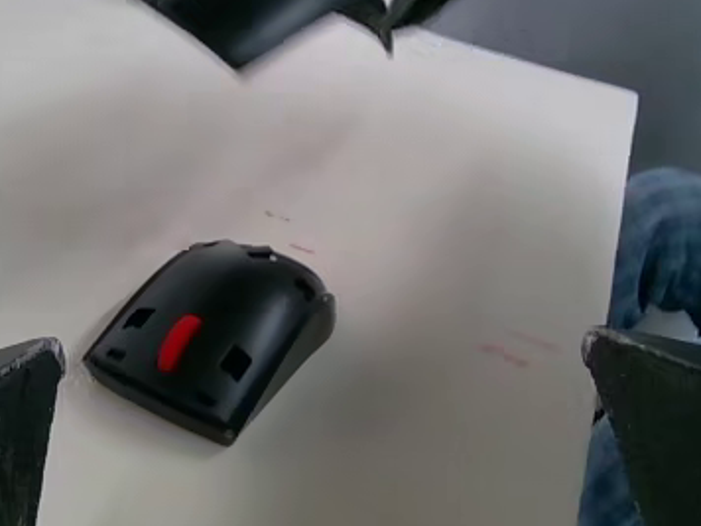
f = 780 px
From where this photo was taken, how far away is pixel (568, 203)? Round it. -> Roughly 47 cm
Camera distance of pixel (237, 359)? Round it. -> Roughly 24 cm
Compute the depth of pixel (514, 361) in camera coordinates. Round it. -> Roughly 31 cm
